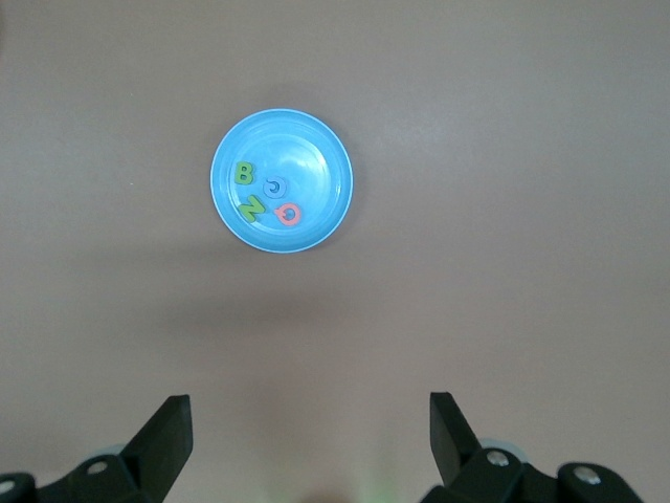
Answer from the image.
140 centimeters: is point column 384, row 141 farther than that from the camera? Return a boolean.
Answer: false
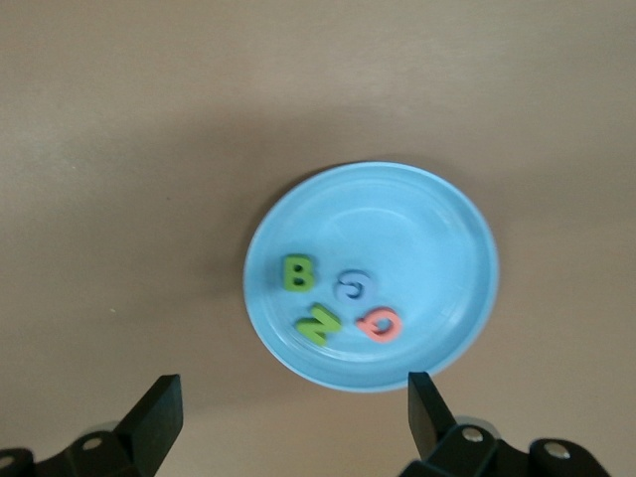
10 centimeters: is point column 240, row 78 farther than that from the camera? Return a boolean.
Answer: true
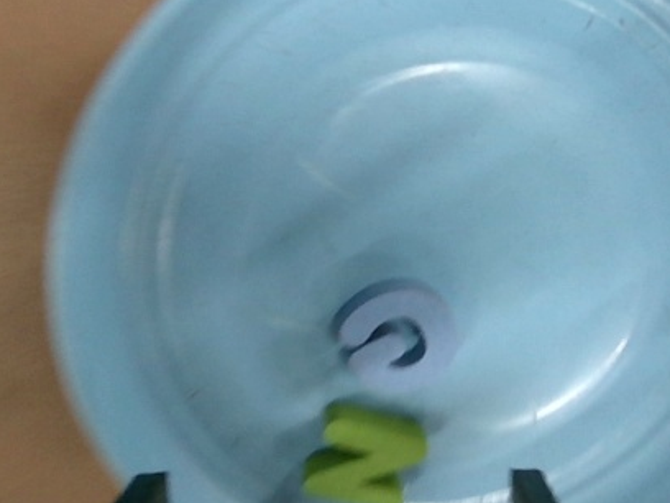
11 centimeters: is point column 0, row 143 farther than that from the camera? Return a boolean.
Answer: true
